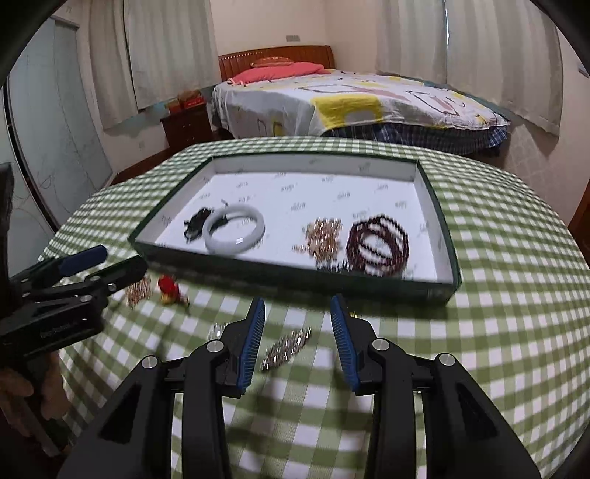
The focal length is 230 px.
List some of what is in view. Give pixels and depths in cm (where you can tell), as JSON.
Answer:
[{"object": "green checked cloth", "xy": [497, 294]}, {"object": "gold pearl brooch", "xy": [323, 235], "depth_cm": 20.8}, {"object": "dark red bead bracelet", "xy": [379, 240]}, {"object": "white bangle", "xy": [235, 234]}, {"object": "sparkly clip", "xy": [285, 348], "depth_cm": 15.1}, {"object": "red tassel charm", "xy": [170, 289], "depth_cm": 18.2}]

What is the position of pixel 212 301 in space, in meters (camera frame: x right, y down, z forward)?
(-0.076, 0.048, 0.187)

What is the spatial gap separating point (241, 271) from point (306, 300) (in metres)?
0.059

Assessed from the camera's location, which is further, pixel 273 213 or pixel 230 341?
pixel 273 213

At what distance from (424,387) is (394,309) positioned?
0.107 metres

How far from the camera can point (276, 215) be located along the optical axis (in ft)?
0.856

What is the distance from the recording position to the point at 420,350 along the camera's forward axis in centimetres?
13.7

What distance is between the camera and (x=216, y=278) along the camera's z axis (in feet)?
0.672

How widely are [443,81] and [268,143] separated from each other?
164.3cm

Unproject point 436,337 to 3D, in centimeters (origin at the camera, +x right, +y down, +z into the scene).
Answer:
(10.7, 7.0, 14.1)

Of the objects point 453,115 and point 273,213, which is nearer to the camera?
point 273,213

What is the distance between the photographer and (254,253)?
0.221 meters

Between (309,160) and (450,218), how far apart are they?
0.694ft

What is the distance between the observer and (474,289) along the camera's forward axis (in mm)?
163

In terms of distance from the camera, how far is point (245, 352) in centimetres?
7.8

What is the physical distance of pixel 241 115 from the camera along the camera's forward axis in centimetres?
107.4

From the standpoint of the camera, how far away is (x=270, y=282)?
0.187 m

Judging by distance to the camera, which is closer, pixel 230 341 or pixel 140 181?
pixel 230 341
